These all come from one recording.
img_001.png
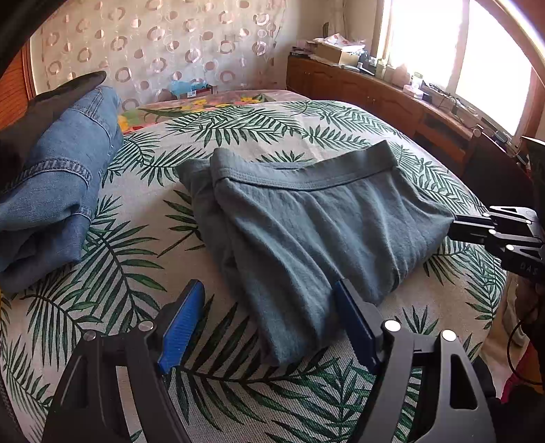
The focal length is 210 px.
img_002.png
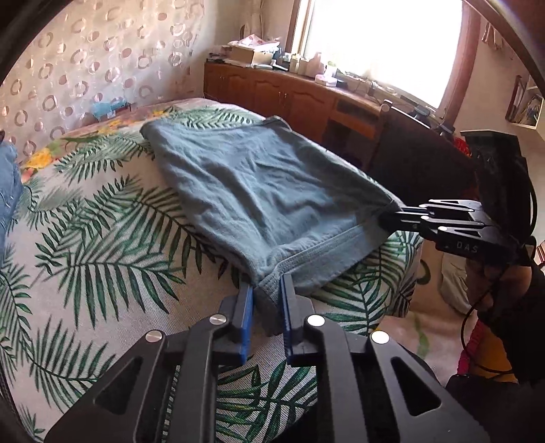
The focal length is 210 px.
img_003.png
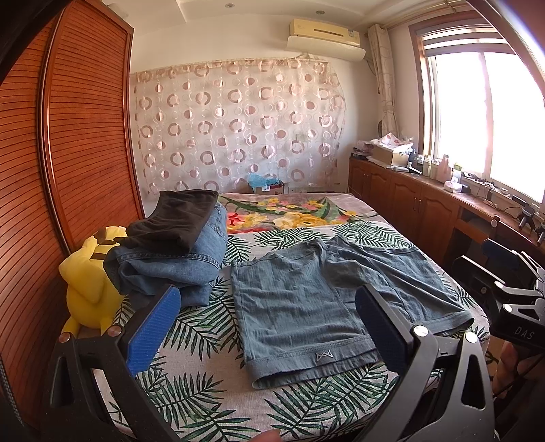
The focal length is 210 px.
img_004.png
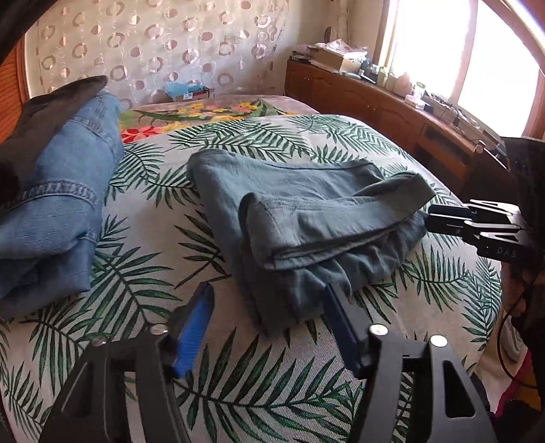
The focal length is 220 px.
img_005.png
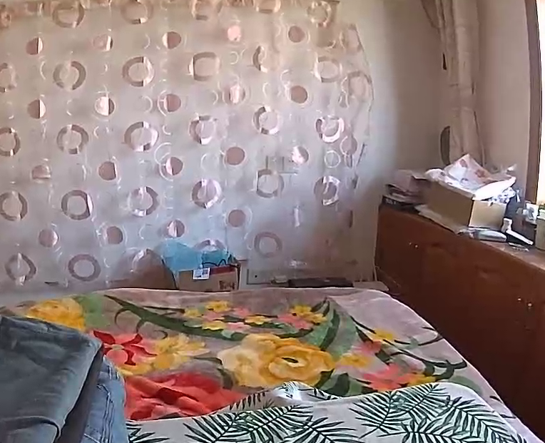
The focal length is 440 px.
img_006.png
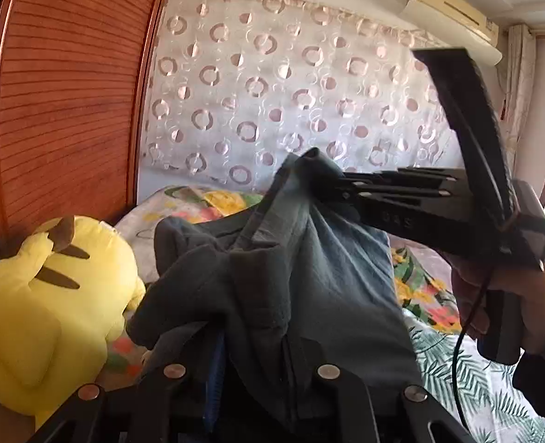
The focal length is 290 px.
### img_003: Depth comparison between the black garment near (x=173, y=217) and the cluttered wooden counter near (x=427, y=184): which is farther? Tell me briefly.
I think the cluttered wooden counter.

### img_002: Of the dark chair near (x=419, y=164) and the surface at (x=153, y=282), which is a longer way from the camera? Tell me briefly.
The dark chair near (x=419, y=164).

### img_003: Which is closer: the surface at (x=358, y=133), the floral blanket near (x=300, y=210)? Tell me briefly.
That would be the floral blanket near (x=300, y=210).

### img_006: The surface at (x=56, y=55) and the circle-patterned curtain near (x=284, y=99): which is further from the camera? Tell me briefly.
The circle-patterned curtain near (x=284, y=99) is further.

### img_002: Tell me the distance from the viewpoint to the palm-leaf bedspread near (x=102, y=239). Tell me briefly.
It's about 5.7 inches away.

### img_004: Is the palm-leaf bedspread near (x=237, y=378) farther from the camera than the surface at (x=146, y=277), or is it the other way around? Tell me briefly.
I think the surface at (x=146, y=277).

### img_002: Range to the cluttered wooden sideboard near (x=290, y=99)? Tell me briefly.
Somewhere near 47.5 inches.

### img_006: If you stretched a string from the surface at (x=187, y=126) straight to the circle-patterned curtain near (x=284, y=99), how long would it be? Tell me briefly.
Just about 26.3 inches.

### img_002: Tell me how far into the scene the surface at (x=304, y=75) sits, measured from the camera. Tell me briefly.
Its depth is about 49.8 inches.

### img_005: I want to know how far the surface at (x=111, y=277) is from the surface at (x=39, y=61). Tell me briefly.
That's roughly 43.5 inches.

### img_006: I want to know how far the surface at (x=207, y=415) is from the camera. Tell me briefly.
Maybe 2.3 inches.

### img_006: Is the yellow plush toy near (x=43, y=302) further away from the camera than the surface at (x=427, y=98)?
Nope

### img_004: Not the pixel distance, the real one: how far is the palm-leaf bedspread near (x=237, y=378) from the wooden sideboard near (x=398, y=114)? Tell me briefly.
About 57.2 inches.

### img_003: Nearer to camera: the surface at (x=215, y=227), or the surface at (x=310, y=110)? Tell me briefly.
The surface at (x=215, y=227).

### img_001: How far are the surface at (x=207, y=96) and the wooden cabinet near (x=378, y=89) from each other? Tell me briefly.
About 42.9 inches, straight-line.

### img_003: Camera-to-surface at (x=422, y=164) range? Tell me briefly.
It's about 56.4 inches away.

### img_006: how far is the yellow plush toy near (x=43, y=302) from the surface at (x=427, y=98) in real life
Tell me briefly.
About 88.3 inches.

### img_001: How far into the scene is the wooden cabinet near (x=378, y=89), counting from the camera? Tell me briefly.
It's roughly 42.7 inches from the lens.

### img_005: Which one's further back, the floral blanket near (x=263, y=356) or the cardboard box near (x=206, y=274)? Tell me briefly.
The cardboard box, I'd say.

